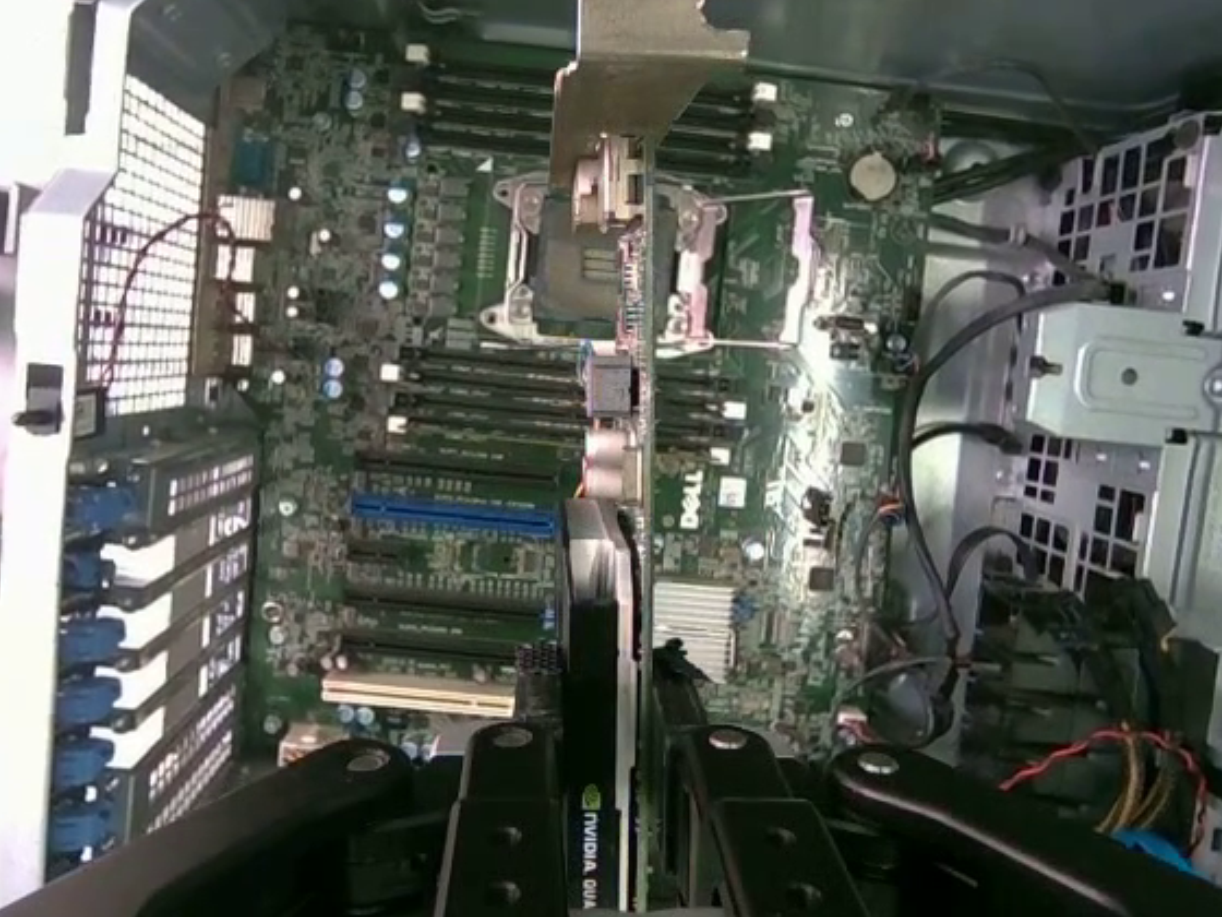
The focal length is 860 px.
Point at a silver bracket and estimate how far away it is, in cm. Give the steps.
Location: (1122, 376)
Edge pixels: (1142, 443), (1152, 310)
Size in pixels = √((1152 - 1142)² + (443 - 310)²) = 133 px
True size ≈ 4.8 cm
Depth = focal length · true size / size in pixels = 860 · 4.8 / 133 = 31.0 cm
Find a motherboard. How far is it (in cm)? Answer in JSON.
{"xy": [424, 306], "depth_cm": 37.9}
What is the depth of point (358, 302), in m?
0.379
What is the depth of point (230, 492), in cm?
34.7
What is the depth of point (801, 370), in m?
0.384
